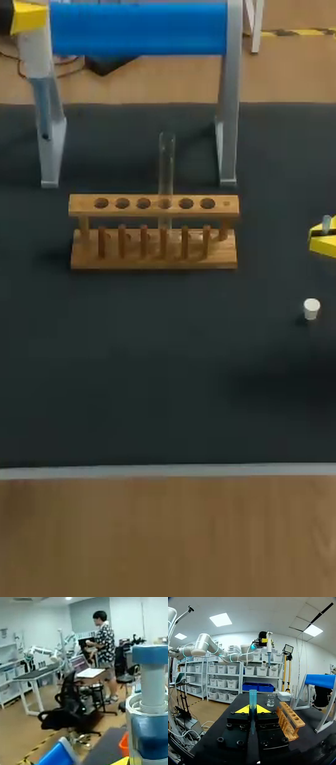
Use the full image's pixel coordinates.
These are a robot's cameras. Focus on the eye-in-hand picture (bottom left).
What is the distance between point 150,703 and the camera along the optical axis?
7.6cm

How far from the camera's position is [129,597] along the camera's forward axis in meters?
5.092

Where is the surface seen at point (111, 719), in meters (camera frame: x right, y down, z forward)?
(0.399, 0.579, 2.711)

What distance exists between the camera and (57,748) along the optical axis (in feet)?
1.496

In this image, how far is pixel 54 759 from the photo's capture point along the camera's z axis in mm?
435

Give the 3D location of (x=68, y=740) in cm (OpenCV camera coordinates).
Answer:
(-23.7, 77.4, 239.1)

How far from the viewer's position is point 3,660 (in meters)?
4.535

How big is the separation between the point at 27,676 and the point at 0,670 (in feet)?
4.893

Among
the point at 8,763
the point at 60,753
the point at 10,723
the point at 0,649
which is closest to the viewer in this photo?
the point at 60,753

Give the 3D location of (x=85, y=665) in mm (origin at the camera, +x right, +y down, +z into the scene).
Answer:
(15, -216, 2670)

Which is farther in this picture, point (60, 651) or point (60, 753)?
point (60, 651)

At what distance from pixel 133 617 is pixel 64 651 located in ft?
9.625

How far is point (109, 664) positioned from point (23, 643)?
9.786ft

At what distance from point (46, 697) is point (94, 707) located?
1.720 metres

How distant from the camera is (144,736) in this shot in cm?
7.1

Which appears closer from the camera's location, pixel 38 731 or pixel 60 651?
pixel 38 731

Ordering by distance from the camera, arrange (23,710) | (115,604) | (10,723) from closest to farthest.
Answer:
(10,723), (23,710), (115,604)

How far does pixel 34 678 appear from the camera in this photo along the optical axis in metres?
3.079

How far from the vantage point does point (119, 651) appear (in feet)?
14.450

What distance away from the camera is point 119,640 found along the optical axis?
5.376m

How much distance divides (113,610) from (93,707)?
144.91 inches

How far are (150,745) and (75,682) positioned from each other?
218.4 centimetres

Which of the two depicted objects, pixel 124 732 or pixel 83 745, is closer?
pixel 124 732
